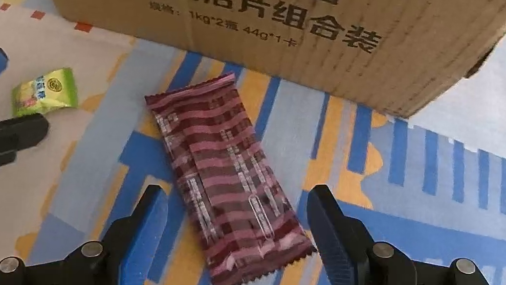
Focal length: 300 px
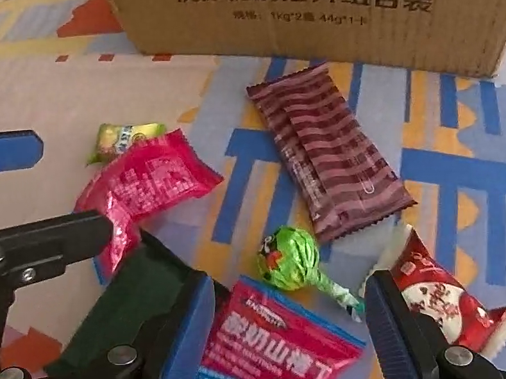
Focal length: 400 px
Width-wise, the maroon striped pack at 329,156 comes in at 0.04 meters.
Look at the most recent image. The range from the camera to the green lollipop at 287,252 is 0.15 meters.
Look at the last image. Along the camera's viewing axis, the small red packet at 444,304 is 0.13 meters out.
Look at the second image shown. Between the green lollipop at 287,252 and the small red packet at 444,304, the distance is 0.06 meters.
